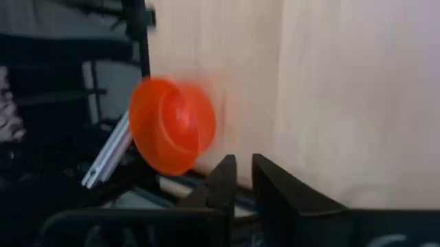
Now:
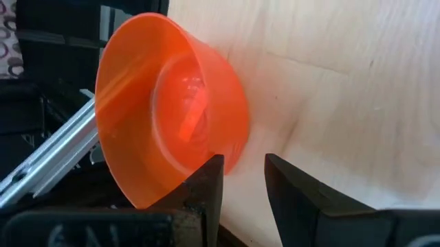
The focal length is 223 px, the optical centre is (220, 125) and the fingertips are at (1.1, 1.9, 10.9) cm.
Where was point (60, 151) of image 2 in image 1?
[111, 154]
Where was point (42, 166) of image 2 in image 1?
[103, 164]
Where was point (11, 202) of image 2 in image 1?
[92, 186]
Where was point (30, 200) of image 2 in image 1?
[101, 184]
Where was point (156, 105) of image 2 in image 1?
[161, 118]
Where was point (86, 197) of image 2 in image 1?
[127, 178]
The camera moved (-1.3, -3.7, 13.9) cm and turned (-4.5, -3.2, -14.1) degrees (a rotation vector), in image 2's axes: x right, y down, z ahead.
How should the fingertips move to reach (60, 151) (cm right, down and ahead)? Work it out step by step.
In image 1: (111, 154)
Lens distortion: small
Corrected for the turn = (111, 154) rotated by (4.5, 3.2, 14.1) degrees = (125, 111)
Disparity in x = 125 - 60 = 65 px
Pixels from centre = 125 - 220 = -95 px
Depth = (focal length · move right - pixels from centre · move ahead) / disparity = (223 · (-1.3) - (-95) · 13.9) / 65 = (-289.9 - (-1320.5)) / 65 = 1030.6 / 65 = 15.9 cm
Right of the camera = (x - centre x) · depth / focal length = (60 - 220) · 15.9 / 223 = -11.4 cm
Down from the camera = (y - centre y) · depth / focal length = (151 - 125) · 15.9 / 223 = 1.9 cm
Offset = (right, down, depth) - fingertips = (-11.4, 1.9, 15.9) - (1.1, 1.9, 10.9) = (-12.5, 0.0, 5.0) cm
Between the fingers? no
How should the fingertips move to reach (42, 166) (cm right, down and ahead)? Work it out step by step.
In image 1: (103, 164)
Lens distortion: small
Corrected for the turn = (103, 164) rotated by (4.5, 3.2, 14.1) degrees = (115, 118)
Disparity in x = 115 - 42 = 73 px
Pixels from centre = 115 - 220 = -105 px
Depth = (focal length · move right - pixels from centre · move ahead) / disparity = (223 · (-1.3) - (-105) · 13.9) / 73 = (-289.9 - (-1459.5)) / 73 = 1169.6 / 73 = 16.0 cm
Right of the camera = (x - centre x) · depth / focal length = (42 - 220) · 16.0 / 223 = -12.8 cm
Down from the camera = (y - centre y) · depth / focal length = (166 - 125) · 16.0 / 223 = 2.9 cm
Offset = (right, down, depth) - fingertips = (-12.8, 2.9, 16.0) - (1.1, 1.9, 10.9) = (-13.9, 1.0, 5.1) cm
Between the fingers? no
